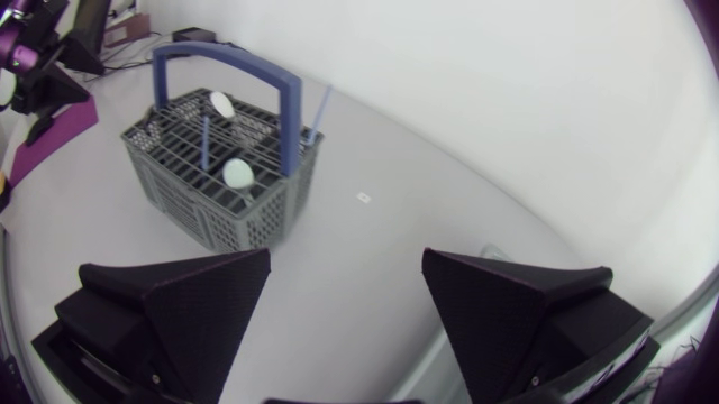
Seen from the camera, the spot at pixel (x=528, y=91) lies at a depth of 39 centimetres.
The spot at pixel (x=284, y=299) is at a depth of 26 centimetres.
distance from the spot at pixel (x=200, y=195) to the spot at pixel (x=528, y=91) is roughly 56 centimetres
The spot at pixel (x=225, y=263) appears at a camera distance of 7 centimetres.
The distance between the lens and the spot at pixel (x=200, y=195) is 19 centimetres.
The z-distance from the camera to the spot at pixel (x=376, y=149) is 49 centimetres.
